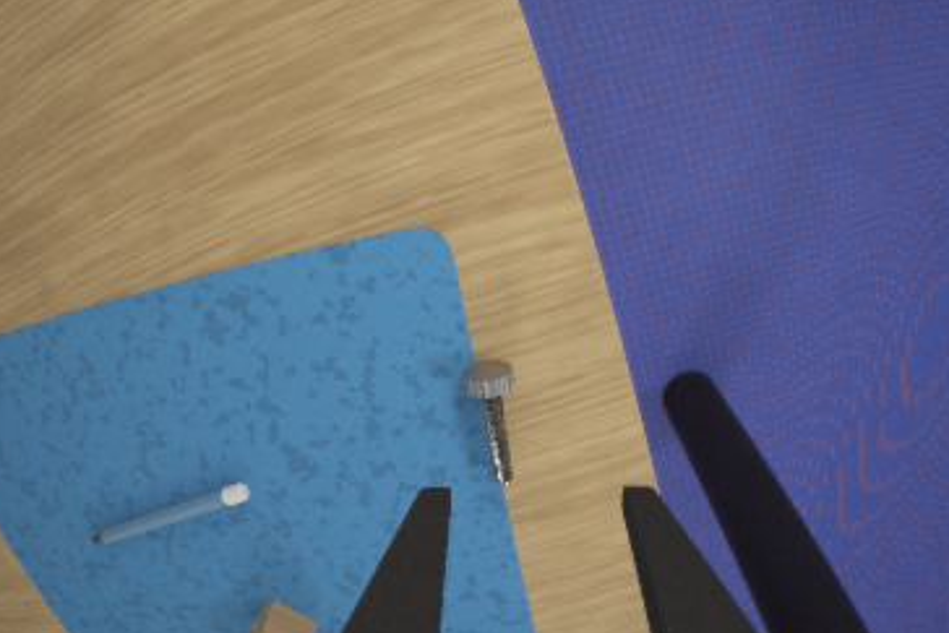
Operator: What forward distance along the gripper's axis separates the fingertips from the pencil near (173, 514) (inches)?
Robot: Approximately 4.1 inches.
Operator: Find the gripper displacement, left-right and up-down in the camera view, that aligns it with the pencil near (173, 514). Answer in inches.
Robot: Left: 6.3 inches; down: 3.8 inches.
Operator: Tell me the along-axis distance from the gripper's tips to the bolt near (488, 386). Answer in inches.
Robot: Approximately 3.8 inches.
Operator: State whether the bolt near (488, 386) appears left or right of the gripper.
Robot: Left.
Operator: Along the gripper's pointing direction, would pixel (19, 415) lie beyond a 2 inches advance?
Robot: Yes.
Operator: Camera view: pixel (19, 415) left or right of the gripper?
Robot: Left.
